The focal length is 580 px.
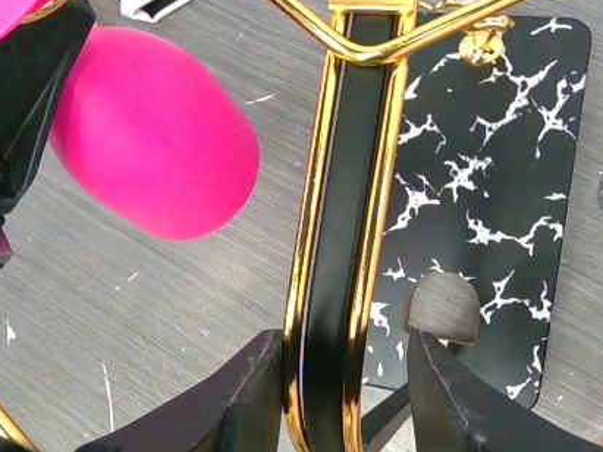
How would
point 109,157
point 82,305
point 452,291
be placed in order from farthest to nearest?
point 82,305 > point 452,291 > point 109,157

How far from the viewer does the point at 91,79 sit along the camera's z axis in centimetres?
21.8

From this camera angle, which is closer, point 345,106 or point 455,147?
point 345,106

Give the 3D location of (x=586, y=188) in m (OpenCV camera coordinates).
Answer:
(0.190, -0.025, 0.371)

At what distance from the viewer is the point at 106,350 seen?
47.7cm

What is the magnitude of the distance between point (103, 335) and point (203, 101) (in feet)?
0.978

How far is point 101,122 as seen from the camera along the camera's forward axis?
223 mm

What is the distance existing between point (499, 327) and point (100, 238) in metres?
0.327

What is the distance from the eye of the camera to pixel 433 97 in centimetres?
39.6

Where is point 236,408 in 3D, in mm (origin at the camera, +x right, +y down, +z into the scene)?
(-10, 29, 90)

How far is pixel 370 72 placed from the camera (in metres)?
0.136

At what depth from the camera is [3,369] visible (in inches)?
20.02

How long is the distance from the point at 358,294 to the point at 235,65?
0.375 m

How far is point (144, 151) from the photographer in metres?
0.234

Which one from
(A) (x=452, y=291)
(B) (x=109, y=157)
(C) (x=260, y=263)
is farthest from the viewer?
(C) (x=260, y=263)

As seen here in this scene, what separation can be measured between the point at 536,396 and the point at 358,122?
28.4 cm

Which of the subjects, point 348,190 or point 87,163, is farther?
point 87,163

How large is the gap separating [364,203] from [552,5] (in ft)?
1.120

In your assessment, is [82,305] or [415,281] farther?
[82,305]

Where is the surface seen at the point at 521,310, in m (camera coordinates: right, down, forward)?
(0.142, 0.054, 0.357)

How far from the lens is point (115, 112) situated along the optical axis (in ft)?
0.732

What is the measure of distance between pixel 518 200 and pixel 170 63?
0.237 meters

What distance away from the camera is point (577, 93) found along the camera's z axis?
0.365 meters
